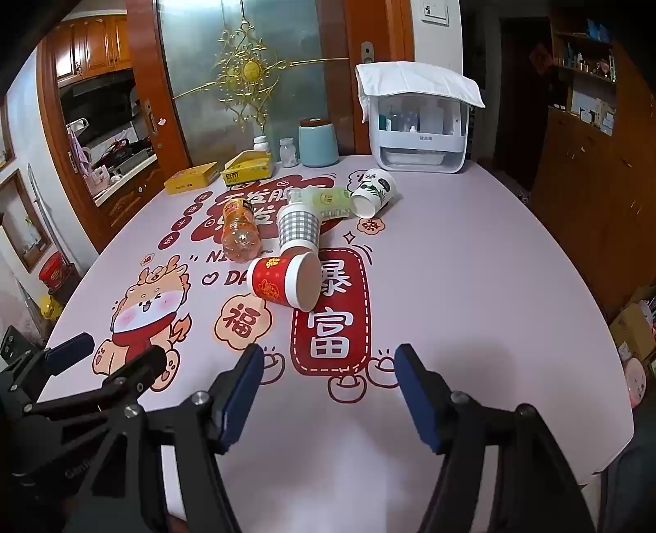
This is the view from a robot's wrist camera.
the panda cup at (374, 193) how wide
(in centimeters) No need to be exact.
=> Approximately 6 cm
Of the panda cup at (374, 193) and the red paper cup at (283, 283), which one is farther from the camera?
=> The panda cup
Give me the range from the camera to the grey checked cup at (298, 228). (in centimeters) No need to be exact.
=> Approximately 34 cm
